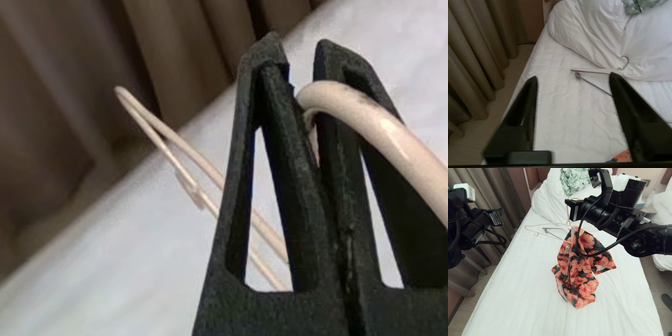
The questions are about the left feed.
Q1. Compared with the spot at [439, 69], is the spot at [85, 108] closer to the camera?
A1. no

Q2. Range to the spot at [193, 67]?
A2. 1.65 m

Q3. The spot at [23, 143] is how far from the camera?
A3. 1.69 m

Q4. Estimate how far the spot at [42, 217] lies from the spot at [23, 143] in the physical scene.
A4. 0.22 m

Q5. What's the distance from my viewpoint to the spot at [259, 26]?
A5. 1.77 m

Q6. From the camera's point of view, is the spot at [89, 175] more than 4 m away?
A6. no

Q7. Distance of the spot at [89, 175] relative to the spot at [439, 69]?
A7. 1.12 m

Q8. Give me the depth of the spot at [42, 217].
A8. 1.82 m

